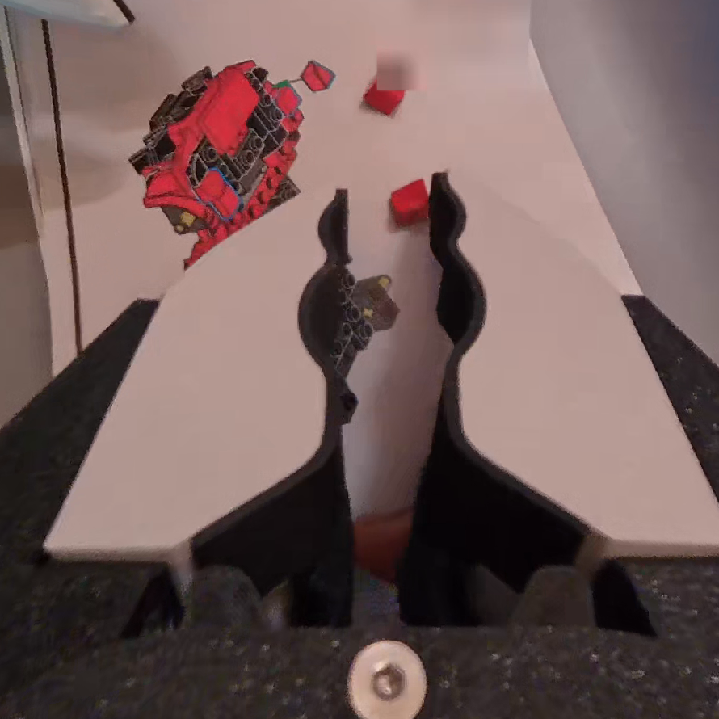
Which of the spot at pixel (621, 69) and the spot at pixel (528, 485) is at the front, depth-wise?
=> The closer one is the spot at pixel (528, 485).
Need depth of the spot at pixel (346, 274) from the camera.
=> Estimated at 15.0 cm.
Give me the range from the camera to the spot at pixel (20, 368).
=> Roughly 15.8 cm.
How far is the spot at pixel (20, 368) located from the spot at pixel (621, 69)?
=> Estimated: 16.3 cm.
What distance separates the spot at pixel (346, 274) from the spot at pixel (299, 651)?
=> Best guess: 10.3 cm.
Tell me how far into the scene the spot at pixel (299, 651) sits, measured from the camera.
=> Maybe 5.8 cm.
